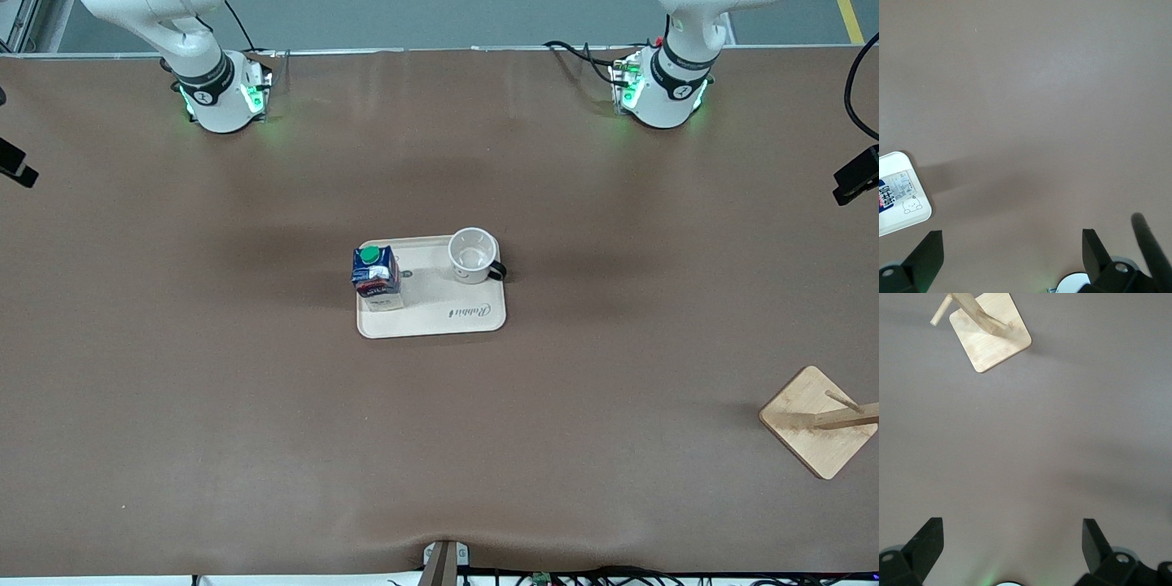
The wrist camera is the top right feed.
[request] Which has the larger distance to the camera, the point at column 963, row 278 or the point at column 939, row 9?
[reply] the point at column 963, row 278
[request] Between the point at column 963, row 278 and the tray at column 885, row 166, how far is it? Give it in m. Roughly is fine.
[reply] ~0.41 m
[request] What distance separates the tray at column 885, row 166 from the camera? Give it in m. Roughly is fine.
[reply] ~0.68 m
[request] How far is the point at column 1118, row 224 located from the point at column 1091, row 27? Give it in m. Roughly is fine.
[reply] ~0.55 m
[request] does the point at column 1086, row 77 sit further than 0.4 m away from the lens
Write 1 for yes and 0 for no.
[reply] 1
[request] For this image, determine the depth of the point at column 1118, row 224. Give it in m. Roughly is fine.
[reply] ~0.69 m
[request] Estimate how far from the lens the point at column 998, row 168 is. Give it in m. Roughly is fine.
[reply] ~0.67 m
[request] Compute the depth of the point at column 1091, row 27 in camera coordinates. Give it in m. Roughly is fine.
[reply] ~0.60 m
